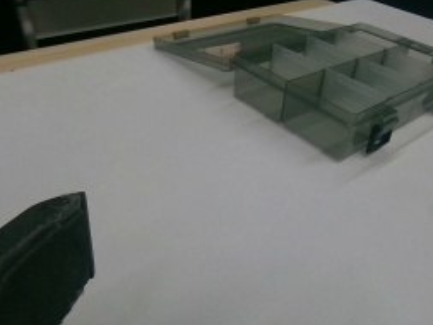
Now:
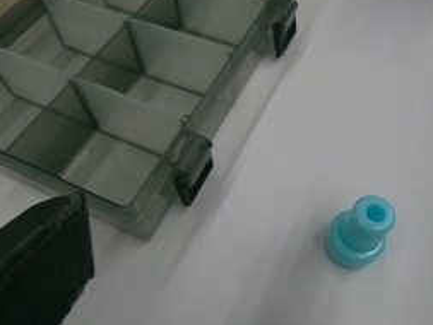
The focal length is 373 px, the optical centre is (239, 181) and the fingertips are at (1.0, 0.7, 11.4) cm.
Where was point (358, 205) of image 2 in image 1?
out of view
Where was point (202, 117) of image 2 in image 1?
[398, 103]
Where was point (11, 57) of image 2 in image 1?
[290, 54]
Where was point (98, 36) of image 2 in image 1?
[338, 60]
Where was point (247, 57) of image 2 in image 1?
[425, 93]
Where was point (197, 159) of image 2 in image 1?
[389, 122]
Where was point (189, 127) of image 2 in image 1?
[389, 103]
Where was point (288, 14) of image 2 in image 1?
out of view
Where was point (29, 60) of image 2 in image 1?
[301, 57]
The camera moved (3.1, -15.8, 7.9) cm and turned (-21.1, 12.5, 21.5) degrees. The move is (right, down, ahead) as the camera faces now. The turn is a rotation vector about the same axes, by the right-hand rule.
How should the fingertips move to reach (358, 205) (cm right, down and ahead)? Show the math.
In image 1: out of view, so can't triangulate
Depth: about 15.2 cm
Right of the camera = (x - centre x) * depth / focal length = (358 - 239) * 15.2 / 373 = 4.8 cm
Down from the camera = (y - centre y) * depth / focal length = (205 - 181) * 15.2 / 373 = 1.0 cm
From the fingertips = (right, down, depth) - fingertips = (4.8, 1.0, 15.2) - (1.0, 0.7, 11.4) = (3.8, 0.3, 3.8) cm
If I closed now, would that point be between the fingertips? no
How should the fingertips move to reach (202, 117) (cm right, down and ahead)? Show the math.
In image 1: (398, 103)
Lens distortion: small
Without the rotation = (398, 103) rotated by (21.1, -12.5, -21.5) degrees = (259, -95)
Parallax in y = -95 - 117 = -212 px
Pixels from centre = -95 - 181 = -276 px
Depth = (focal length * move down - pixels from centre * move ahead) / parallax = (373 * (-15.8) - (-276) * 7.9) / (-212) = (-5893.4 - (-2180.4)) / (-212) = -3713 / (-212) = 17.5 cm
Right of the camera = (x - centre x) * depth / focal length = (202 - 239) * 17.5 / 373 = -1.7 cm
Down from the camera = (y - centre y) * depth / focal length = (117 - 181) * 17.5 / 373 = -3.0 cm
From the fingertips = (right, down, depth) - fingertips = (-1.7, -3.0, 17.5) - (1.0, 0.7, 11.4) = (-2.7, -3.7, 6.1) cm
If I closed now, would that point be between the fingertips? no
